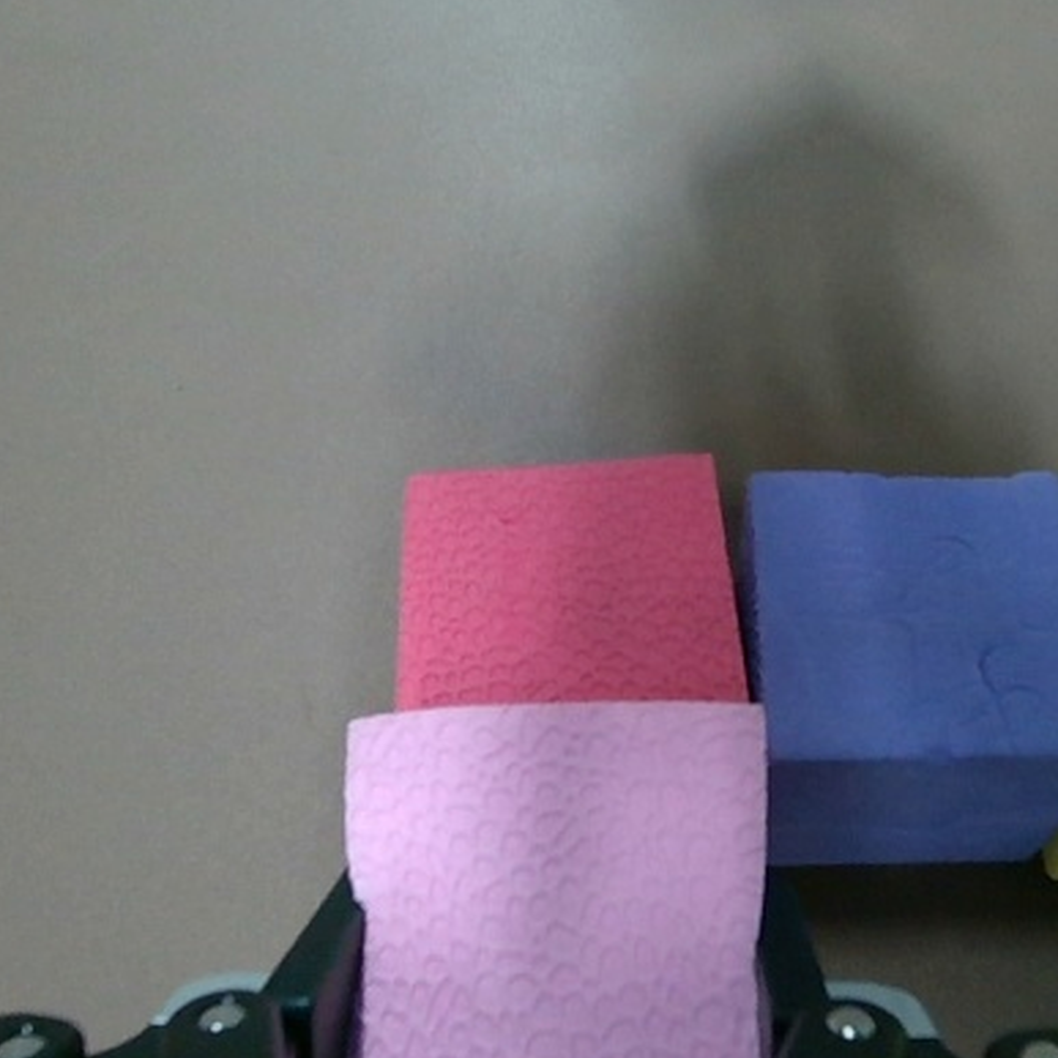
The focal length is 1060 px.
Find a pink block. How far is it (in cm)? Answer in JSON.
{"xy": [556, 941], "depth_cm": 13.7}
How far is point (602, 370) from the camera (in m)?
0.297
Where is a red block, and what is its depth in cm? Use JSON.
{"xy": [564, 583], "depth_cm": 19.1}
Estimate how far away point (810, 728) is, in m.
0.175
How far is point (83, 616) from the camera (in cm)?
26.0
